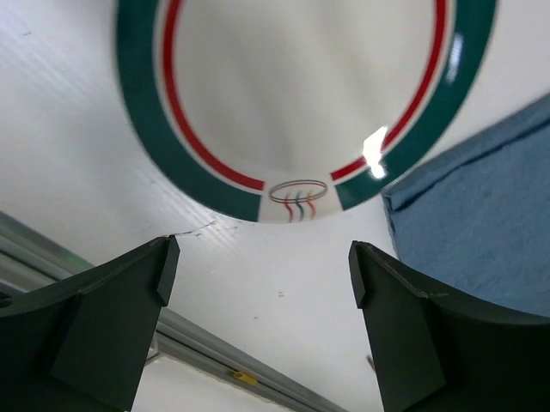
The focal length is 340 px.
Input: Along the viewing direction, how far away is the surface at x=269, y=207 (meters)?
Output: roughly 0.226 meters
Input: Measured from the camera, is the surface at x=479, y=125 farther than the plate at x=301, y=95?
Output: yes
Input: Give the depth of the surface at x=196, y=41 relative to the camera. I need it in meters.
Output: roughly 0.163 meters
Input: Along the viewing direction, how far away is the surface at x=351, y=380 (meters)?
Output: roughly 0.516 meters
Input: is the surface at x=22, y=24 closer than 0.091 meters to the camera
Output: no
